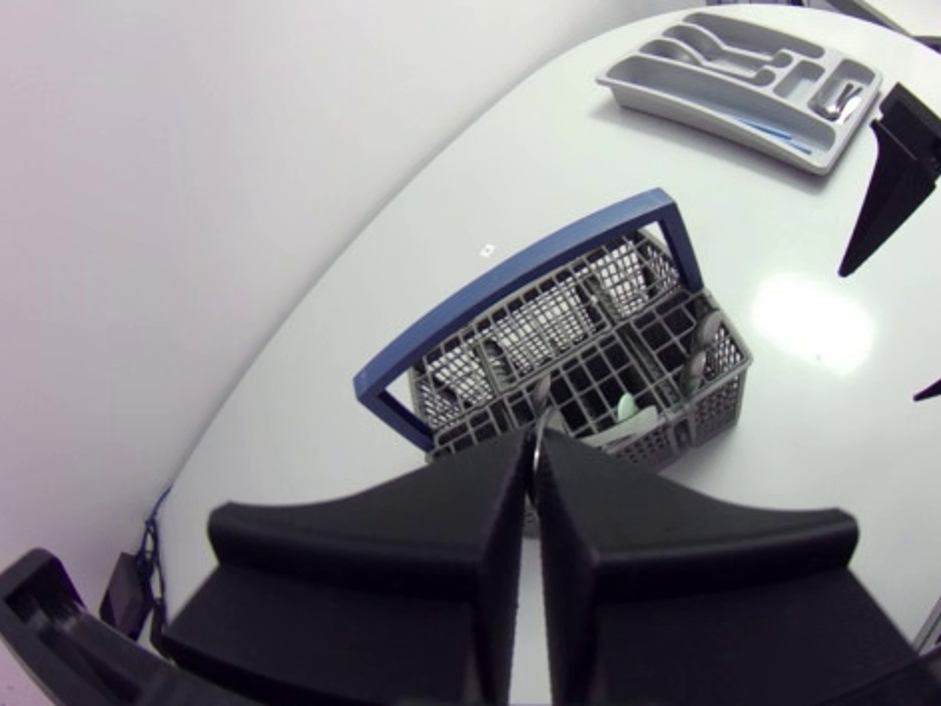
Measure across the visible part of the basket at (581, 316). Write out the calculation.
Real span ≈ 22.2 cm
Edges: (419, 445), (711, 298)
Span in pixels = √((711 - 419)² + (445 - 298)²) = 327 px
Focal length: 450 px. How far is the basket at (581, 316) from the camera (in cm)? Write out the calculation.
Depth = focal length · real span / span in pixels = 450 · 22.2 / 327 = 30.6 cm
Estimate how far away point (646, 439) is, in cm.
28.2
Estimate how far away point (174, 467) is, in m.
0.61
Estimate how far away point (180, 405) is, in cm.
58.6
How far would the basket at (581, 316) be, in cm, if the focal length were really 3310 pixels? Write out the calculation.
Depth = focal length · real span / span in pixels = 3310 · 22.2 / 327 = 224.7 cm
